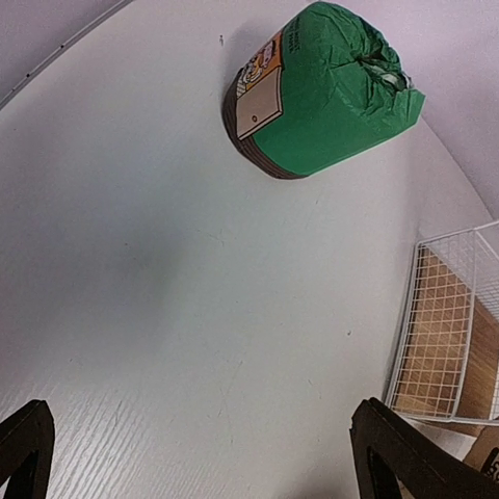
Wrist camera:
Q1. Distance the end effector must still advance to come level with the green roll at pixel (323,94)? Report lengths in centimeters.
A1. The green roll at pixel (323,94): 15.6cm.

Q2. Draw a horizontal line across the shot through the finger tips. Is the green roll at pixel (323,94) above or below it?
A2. The green roll at pixel (323,94) appears above the finger tips in the shot.

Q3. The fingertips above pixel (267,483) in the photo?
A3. Yes.

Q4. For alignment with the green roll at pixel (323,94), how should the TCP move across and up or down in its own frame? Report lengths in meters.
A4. It's 0.073m to the right and 0.087m up.

